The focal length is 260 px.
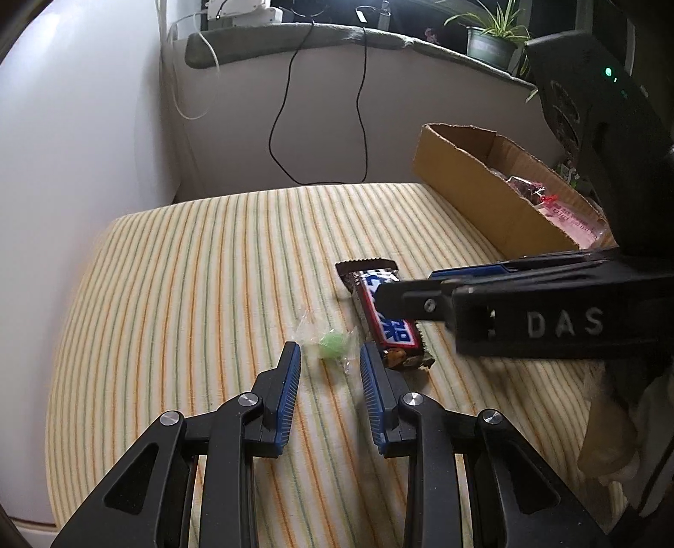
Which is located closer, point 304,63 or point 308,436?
point 308,436

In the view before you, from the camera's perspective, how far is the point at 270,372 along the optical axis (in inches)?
3.58

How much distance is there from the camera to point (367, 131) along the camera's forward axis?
0.499m

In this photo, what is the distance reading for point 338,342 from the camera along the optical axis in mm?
130

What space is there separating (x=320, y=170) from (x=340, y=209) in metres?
0.355

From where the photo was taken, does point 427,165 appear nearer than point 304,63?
Yes

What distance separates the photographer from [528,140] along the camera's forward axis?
22.49 inches

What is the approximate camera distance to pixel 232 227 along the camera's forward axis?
0.194 m

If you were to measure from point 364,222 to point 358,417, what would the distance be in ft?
0.483

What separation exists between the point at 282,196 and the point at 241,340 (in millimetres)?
138

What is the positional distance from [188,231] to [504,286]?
0.211m

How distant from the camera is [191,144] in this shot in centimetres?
41.8

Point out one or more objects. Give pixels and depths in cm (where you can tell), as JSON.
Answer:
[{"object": "white wall", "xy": [77, 167]}, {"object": "box", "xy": [477, 197], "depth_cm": 20.7}, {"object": "small green candy", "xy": [330, 342], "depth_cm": 13.0}, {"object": "chocolate bar", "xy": [389, 327], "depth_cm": 13.2}]

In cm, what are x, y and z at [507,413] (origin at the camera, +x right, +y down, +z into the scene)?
(10.2, 8.2, 11.7)

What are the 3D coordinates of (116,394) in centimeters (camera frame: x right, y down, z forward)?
(-12.5, 6.8, 9.9)

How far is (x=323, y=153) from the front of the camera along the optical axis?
50.6 centimetres

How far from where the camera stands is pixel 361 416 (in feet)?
0.380
